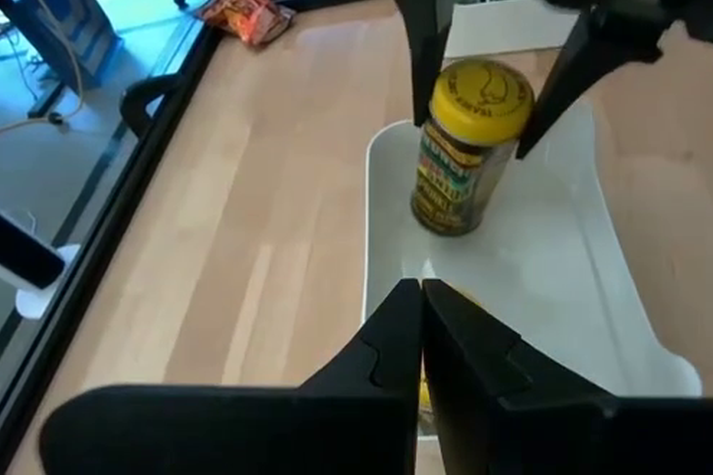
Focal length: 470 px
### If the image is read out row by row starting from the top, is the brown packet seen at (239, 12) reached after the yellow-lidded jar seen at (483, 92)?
no

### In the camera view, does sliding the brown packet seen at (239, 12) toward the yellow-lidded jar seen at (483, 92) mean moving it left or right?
right

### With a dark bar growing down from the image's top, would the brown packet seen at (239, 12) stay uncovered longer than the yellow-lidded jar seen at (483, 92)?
no

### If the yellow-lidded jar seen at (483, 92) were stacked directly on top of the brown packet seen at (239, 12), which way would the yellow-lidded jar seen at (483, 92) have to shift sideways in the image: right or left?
left

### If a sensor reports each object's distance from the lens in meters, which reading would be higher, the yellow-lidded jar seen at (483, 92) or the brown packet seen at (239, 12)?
the brown packet

